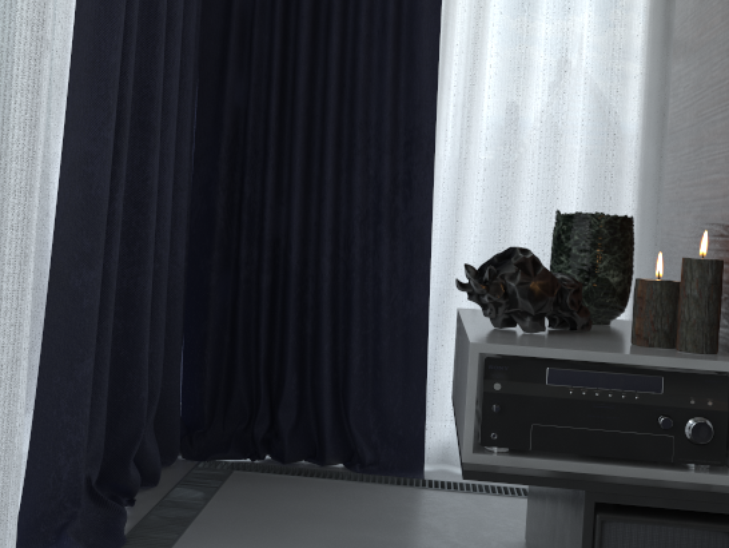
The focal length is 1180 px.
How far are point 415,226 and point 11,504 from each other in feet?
5.04

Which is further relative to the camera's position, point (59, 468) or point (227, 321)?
point (227, 321)

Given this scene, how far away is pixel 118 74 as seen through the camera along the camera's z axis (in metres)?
2.31

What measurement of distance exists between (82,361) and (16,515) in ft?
1.12

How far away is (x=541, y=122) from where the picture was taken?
132 inches

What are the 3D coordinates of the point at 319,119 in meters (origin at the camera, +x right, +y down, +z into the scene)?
(-0.13, -0.44, 3.32)

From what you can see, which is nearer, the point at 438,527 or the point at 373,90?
the point at 438,527

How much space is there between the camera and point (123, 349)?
263 centimetres

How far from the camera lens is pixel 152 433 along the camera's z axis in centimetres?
289

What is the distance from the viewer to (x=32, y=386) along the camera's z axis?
2.16 metres

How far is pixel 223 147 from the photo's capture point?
3253 millimetres

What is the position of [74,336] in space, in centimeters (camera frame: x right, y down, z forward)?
(-56, 12, 224)

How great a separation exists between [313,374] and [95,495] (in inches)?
36.3

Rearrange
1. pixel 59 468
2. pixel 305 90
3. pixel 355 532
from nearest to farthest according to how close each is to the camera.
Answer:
pixel 59 468 < pixel 355 532 < pixel 305 90

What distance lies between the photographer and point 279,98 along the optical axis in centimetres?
325

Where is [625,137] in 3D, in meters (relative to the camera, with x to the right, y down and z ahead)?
(0.72, -0.38, 3.31)

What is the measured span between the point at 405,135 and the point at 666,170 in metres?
0.90

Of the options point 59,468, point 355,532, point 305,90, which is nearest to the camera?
point 59,468

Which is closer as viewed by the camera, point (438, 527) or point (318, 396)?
point (438, 527)

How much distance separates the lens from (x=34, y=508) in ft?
7.23

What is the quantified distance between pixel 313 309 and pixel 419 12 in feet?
2.87

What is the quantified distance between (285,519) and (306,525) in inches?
2.6

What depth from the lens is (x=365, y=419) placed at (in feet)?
10.9
